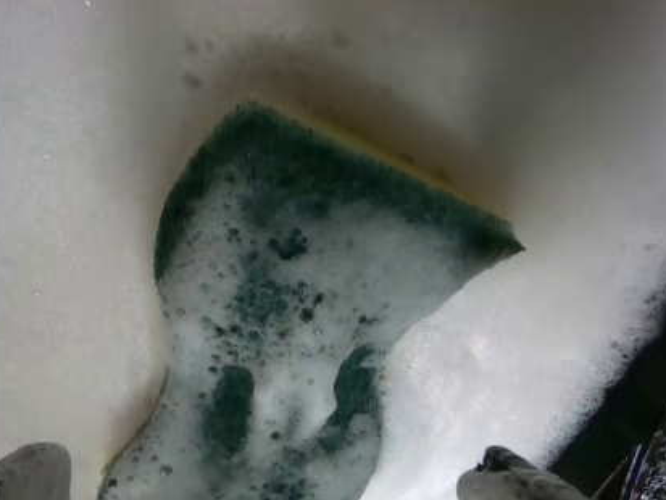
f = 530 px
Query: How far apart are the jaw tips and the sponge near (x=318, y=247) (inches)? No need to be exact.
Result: approx 2 inches
